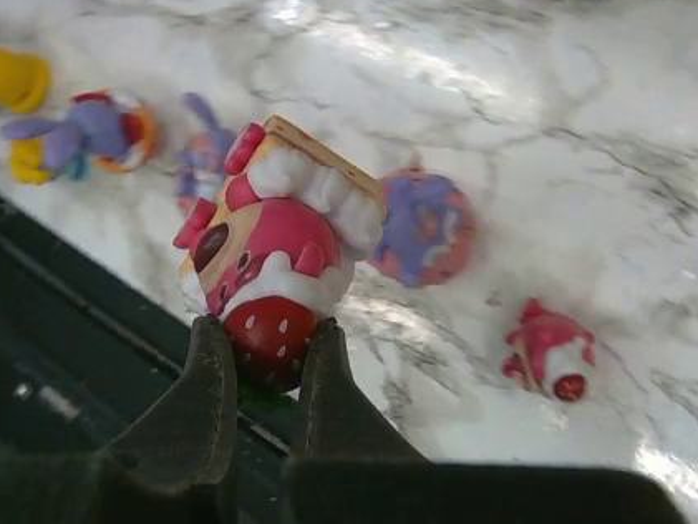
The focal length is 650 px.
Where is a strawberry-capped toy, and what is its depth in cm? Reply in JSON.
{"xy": [552, 362], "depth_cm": 26.8}
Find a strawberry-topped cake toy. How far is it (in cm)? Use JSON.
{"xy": [276, 246], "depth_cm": 14.1}
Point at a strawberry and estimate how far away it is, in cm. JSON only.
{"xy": [267, 329], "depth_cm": 12.8}
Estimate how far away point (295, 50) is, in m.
0.374
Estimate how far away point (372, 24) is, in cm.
35.4
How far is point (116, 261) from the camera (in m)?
0.432
